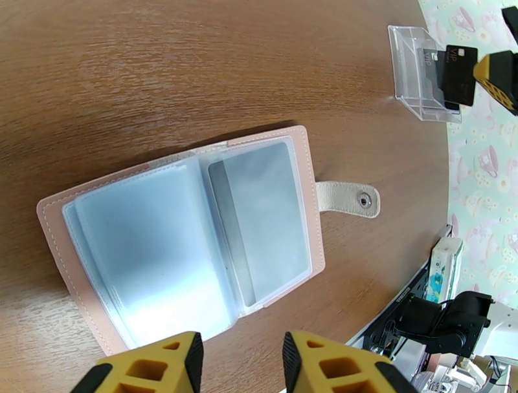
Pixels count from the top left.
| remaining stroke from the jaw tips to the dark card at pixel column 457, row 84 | 19 centimeters |
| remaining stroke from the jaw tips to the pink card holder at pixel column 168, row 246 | 4 centimeters |
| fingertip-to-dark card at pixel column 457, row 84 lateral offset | right by 24 centimeters |
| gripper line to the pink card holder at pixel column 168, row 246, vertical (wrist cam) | up by 1 centimeter |
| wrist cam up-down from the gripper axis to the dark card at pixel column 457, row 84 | up by 11 centimeters |
